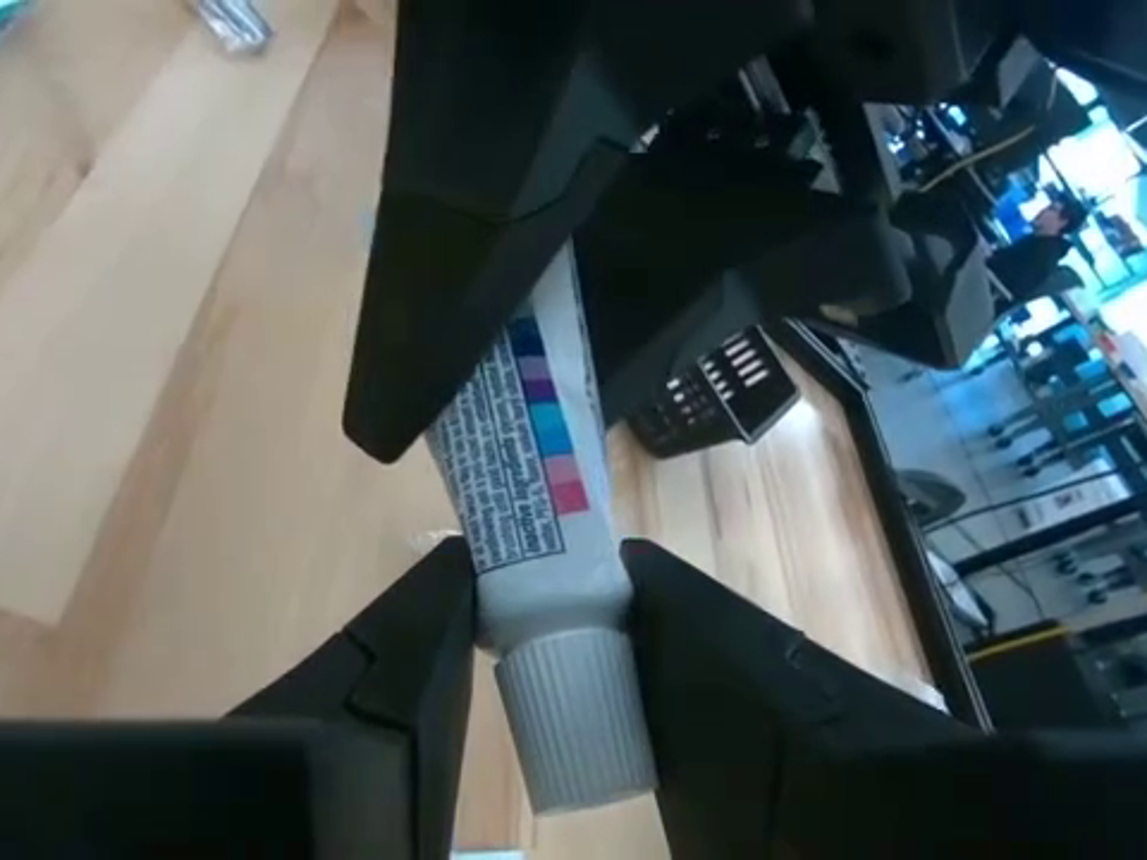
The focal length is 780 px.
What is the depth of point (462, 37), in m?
0.101
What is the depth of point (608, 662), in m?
0.088
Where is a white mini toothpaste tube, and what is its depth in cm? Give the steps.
Pixel: (519, 443)
Endpoints: (469, 546), (610, 521)
Apparent span = √((610 − 469)² + (546 − 521)²) = 143 px
True span ≈ 1.7 cm
Depth = focal length × true span ÷ apparent span = 780 × 1.7 ÷ 143 = 9.3 cm
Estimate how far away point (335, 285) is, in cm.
29.3
